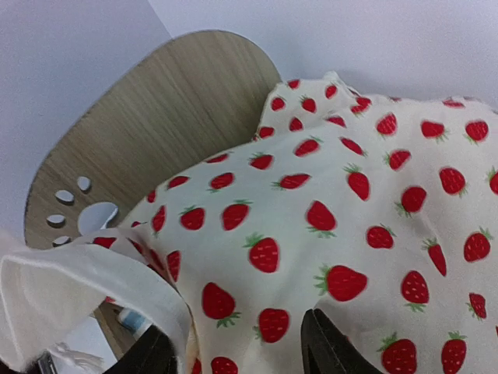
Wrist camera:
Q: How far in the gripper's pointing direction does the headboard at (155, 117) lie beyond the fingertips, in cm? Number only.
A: 19.0
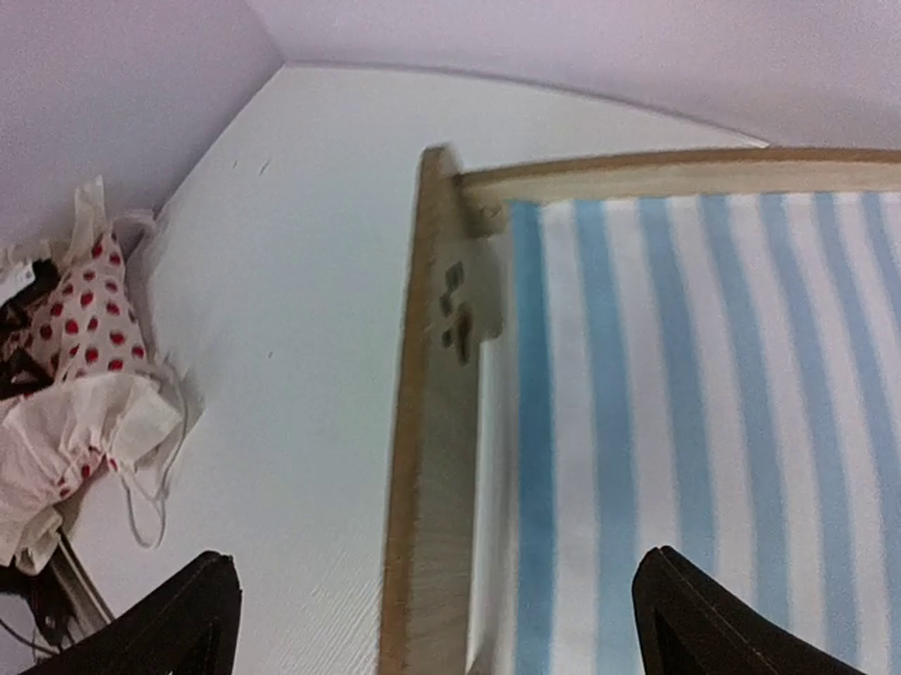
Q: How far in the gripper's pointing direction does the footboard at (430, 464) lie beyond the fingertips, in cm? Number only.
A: 8.9
